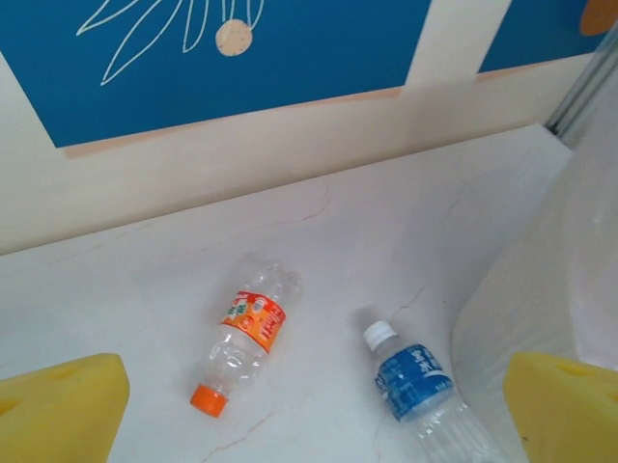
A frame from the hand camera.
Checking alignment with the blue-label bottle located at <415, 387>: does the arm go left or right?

Right

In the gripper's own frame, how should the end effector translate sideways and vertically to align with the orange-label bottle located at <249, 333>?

5.9cm to the left, 16.6cm down

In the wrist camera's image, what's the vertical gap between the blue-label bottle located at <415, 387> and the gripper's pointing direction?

19.6cm down

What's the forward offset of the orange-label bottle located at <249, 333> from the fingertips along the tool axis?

Around 20.6cm

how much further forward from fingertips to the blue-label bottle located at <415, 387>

Around 17.2cm

